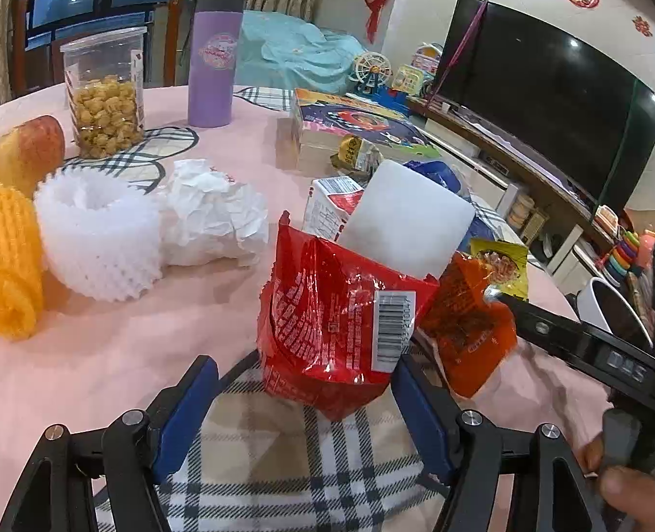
Please give distance of the upright red wrapper at 340,321 from the surface at 364,198. Spell it out.
Six centimetres.
Depth of the upright red wrapper at 340,321 from the viewer? Spell it out.
Eleven centimetres.
For the surface at 527,208 and the surface at 364,198, which is farther from the camera?
The surface at 527,208.
How far away does the surface at 341,111 sit from the point where this was shot? Spell it out.
Thirty-four centimetres.
Looking at this photo, what's the depth of the surface at 537,147? Spell it out.
One hundred nine centimetres.
how far between the surface at 234,152 and the surface at 537,147
Spell it out.
One hundred forty-four centimetres.
Please tell me whether the surface at 234,152 or the surface at 422,348 is farther from the camera.
The surface at 234,152.
